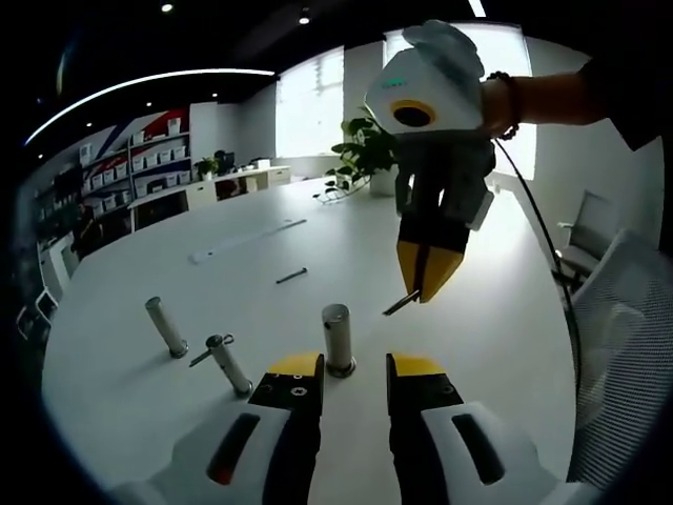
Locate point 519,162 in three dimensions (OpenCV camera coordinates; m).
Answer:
(1.664, -0.913, 1.560)

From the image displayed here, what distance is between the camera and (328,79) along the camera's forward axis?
2.684 m

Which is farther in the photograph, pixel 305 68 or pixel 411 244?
pixel 305 68

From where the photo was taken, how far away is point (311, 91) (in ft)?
9.678

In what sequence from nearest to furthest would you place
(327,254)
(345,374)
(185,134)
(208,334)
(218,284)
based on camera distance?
(345,374), (208,334), (218,284), (327,254), (185,134)

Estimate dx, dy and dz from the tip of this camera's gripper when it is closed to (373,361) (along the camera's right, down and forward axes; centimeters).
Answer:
(1.8, 3.5, 6.5)

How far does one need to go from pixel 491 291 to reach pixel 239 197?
3.357 ft

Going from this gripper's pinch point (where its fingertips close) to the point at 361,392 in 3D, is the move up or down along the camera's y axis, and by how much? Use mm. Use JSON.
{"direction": "down", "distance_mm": 50}

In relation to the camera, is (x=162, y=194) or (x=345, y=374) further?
(x=162, y=194)

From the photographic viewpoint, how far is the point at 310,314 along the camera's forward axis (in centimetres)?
24.0

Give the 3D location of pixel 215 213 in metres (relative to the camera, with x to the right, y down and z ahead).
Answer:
(-0.479, -0.153, 0.680)

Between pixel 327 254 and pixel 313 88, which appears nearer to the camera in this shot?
pixel 327 254

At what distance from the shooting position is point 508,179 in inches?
67.66

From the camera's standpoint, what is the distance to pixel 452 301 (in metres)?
0.254

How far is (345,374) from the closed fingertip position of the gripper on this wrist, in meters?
0.065

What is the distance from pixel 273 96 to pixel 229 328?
189.13 inches

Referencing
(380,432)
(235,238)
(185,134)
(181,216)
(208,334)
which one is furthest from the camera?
(185,134)

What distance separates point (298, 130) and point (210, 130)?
2.371 meters

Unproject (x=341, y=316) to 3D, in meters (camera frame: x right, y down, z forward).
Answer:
(-0.006, 0.040, 0.146)

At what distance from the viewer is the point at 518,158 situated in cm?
155.0

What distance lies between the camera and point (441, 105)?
0.095 meters

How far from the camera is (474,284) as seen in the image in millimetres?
284

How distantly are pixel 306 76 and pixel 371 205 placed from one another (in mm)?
3768

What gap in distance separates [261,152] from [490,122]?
16.411 ft

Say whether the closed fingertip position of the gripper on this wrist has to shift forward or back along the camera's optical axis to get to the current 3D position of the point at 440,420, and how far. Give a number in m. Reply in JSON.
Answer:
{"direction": "back", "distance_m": 0.066}

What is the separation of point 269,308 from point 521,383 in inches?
11.04

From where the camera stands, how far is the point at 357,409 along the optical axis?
13.8 cm
